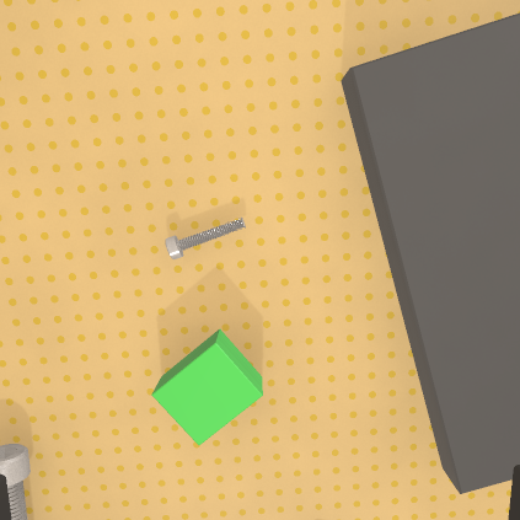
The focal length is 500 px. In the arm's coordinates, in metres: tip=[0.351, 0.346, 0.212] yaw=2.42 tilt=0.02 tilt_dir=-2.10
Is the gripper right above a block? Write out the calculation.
Block: at (209, 387)
Where the gripper would land: (260, 332)
Error right in the picture ≈ -0.020 m
Error up in the picture ≈ -0.016 m
Picture right, in the arm's axes = (cos(yaw), sin(yaw)) = (cos(2.42), sin(2.42)) = (-0.751, 0.661)
Picture up, in the arm's axes = (-sin(yaw), cos(yaw)) = (-0.661, -0.751)
Move = error right × picture right + error up × picture up = -0.020 × (-0.751, 0.661) + (-0.016) × (-0.661, -0.751) = (0.026, -0.001) m
Target = tip + move = (0.351, 0.346) + (0.026, -0.001) = (0.377, 0.345) m
Length of the move = √(0.026² + (-0.001)²) = 0.026 m
Lined up (within 0.02 m)? 0.026 ≥ 0.02, so no
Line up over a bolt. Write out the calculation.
Bolt: at (200, 237)
Where the gripper would land: (260, 332)
Error right in the picture ≈ -0.024 m
Error up in the picture ≈ 0.043 m
Picture right, in the arm's axes = (cos(yaw), sin(yaw)) = (cos(2.42), sin(2.42)) = (-0.751, 0.661)
Picture up, in the arm's axes = (-sin(yaw), cos(yaw)) = (-0.661, -0.751)
Move = error right × picture right + error up × picture up = -0.024 × (-0.751, 0.661) + 0.043 × (-0.661, -0.751) = (-0.010, -0.048) m
Target = tip + move = (0.351, 0.346) + (-0.010, -0.048) = (0.341, 0.298) m
Length of the move = √((-0.010)² + (-0.048)²) = 0.049 m
Lined up to begin with (within 0.02 m)? 0.049 ≥ 0.02, so no
